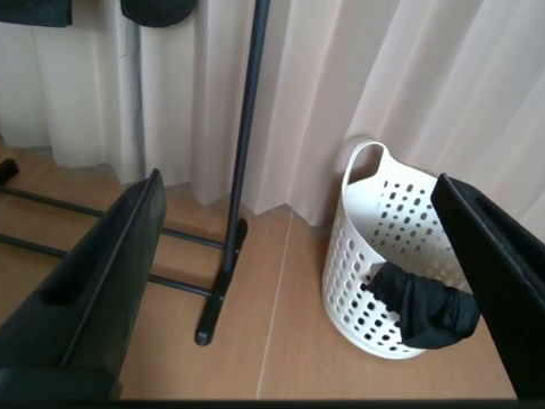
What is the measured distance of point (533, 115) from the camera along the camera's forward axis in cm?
88.9

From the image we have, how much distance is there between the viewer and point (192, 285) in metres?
0.96

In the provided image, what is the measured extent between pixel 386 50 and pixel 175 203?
76.9 cm

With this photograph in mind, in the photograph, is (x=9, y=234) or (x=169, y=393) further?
(x=9, y=234)

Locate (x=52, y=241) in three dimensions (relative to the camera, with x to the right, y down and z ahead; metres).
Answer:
(-0.609, 0.103, 1.013)

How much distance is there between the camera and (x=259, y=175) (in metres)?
1.10

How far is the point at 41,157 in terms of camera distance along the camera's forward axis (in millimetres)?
1250

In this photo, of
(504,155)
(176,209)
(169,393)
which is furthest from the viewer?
(176,209)

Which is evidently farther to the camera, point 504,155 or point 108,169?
point 108,169

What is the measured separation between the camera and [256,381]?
0.84 meters

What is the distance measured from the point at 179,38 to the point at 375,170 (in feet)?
1.99

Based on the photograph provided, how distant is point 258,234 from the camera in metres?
1.17

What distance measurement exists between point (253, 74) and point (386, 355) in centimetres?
72.4

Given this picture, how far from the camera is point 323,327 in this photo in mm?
967

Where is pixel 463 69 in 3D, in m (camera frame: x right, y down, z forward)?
(0.441, -0.310, 0.840)

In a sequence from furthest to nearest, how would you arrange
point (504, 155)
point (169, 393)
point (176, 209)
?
1. point (176, 209)
2. point (504, 155)
3. point (169, 393)

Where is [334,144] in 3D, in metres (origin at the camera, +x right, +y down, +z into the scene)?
(0.171, -0.164, 1.018)

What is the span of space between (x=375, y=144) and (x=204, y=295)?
58.6 centimetres

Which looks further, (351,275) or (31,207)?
(31,207)

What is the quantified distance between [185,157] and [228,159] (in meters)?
0.14

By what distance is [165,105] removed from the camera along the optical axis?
102.1 centimetres

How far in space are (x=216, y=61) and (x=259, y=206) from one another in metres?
0.46

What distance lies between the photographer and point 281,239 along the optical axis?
117.4cm
